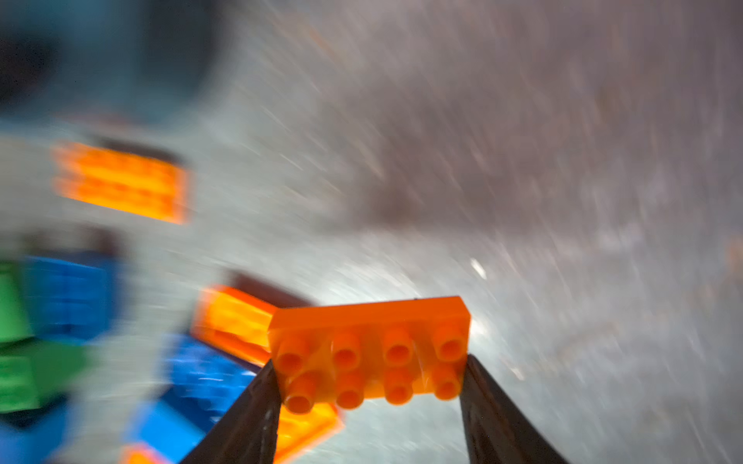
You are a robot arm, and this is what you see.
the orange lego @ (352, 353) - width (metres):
0.03
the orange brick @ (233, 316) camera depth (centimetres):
15
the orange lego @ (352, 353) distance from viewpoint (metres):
0.08
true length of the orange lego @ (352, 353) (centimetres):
6
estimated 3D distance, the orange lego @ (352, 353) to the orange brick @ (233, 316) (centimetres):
11
